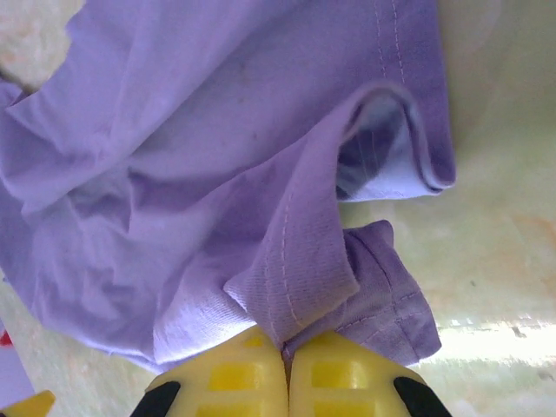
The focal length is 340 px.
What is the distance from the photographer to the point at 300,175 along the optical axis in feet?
0.327

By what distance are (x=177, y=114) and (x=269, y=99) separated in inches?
2.52

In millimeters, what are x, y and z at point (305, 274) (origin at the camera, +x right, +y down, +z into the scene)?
(6, 16, 84)

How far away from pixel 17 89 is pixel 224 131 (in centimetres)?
25.4

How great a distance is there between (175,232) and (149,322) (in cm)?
8.7

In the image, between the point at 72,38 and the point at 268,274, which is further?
the point at 72,38

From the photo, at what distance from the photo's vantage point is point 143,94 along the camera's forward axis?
18.8 cm

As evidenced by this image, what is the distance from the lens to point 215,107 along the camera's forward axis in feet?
0.586

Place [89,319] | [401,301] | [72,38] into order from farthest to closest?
[89,319], [72,38], [401,301]

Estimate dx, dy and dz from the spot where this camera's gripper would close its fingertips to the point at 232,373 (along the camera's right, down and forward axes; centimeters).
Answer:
(-1.2, -0.1, -2.1)

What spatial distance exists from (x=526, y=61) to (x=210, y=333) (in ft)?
0.475

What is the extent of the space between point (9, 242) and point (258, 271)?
39.1cm

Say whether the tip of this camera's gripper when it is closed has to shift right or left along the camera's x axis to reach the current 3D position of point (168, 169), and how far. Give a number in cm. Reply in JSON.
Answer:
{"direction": "left", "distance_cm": 7.1}

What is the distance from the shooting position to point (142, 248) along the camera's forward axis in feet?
0.770

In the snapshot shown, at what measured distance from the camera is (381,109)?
11.8cm

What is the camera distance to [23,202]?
34.1 cm

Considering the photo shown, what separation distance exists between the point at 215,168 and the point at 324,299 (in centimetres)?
12.3

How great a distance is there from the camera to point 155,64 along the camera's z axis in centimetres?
18.0

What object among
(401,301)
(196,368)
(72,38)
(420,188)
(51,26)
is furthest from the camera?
(51,26)

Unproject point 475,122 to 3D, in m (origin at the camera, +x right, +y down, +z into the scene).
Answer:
(0.067, -0.030, 0.116)

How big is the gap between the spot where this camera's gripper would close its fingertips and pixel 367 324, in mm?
26

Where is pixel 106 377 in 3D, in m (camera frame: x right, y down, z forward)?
(-0.197, 0.191, 0.379)

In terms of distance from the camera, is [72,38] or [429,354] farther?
[72,38]

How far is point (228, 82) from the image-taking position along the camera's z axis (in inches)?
6.70

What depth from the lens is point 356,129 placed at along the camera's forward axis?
0.120m

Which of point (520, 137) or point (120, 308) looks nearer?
point (520, 137)

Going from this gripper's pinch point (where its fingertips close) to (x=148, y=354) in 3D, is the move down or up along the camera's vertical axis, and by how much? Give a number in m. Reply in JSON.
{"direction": "down", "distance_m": 0.071}
